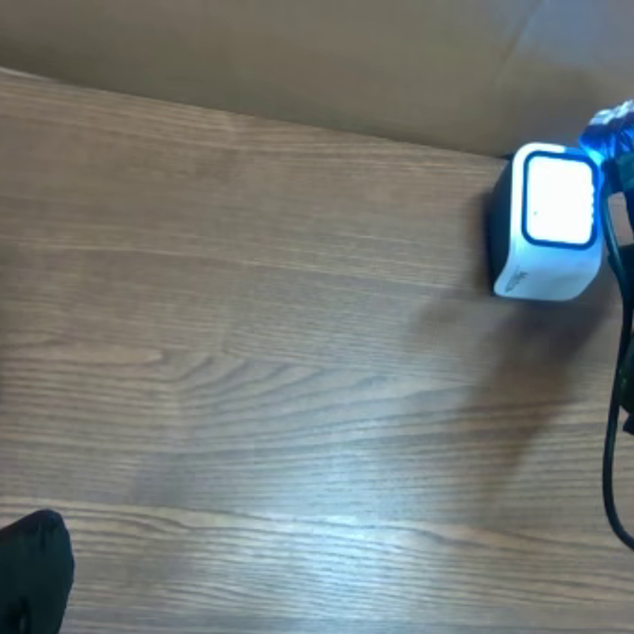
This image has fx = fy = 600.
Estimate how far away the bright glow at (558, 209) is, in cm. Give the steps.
True size ≈ 7.4 cm
Edge pixels: (557, 241), (562, 158)
Apparent size = √((562 − 557)² + (241 − 158)²) = 83 px
Distance from the camera = focal length × true size / apparent size = 600 × 7.4 / 83 = 53.5 cm
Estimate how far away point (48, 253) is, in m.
0.497
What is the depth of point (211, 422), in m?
0.474
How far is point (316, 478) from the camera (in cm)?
47.5
